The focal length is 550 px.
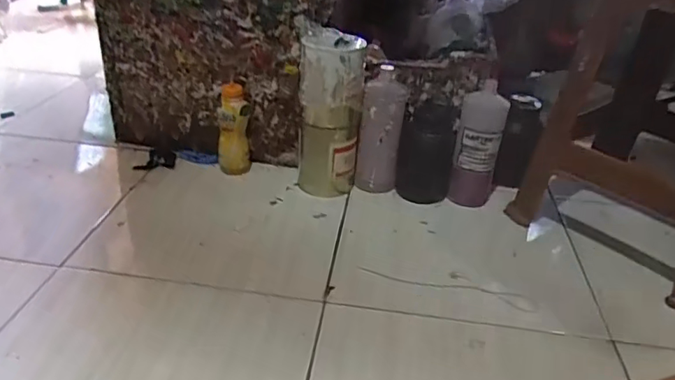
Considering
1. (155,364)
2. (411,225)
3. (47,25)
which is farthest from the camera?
(47,25)

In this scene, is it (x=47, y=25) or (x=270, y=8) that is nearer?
(x=270, y=8)

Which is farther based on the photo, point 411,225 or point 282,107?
point 282,107

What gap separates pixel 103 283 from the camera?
2.472 feet

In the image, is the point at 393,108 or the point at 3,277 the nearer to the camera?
the point at 3,277

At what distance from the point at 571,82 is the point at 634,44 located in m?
0.142

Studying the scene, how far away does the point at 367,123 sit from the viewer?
38.48 inches

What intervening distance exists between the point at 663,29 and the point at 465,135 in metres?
0.358

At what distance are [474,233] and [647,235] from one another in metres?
0.363

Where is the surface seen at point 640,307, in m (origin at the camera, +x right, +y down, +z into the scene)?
(0.447, 0.173, 0.811)

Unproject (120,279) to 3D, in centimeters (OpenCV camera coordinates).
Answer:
(-30.4, 12.5, 77.0)

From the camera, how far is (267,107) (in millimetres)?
1069

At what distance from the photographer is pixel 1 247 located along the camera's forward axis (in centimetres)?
101.0

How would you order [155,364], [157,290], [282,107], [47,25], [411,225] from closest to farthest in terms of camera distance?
[155,364]
[157,290]
[411,225]
[282,107]
[47,25]

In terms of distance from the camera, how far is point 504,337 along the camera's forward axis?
0.747 meters

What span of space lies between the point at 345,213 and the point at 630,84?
2.001 feet

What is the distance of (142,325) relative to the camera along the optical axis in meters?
0.685

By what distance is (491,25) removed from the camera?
51.56 inches

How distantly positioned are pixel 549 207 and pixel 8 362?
95.0 cm

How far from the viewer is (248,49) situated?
100.8cm

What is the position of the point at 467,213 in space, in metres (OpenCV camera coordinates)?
(0.234, 0.042, 0.990)

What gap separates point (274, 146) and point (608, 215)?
668mm

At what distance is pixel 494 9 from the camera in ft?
4.046
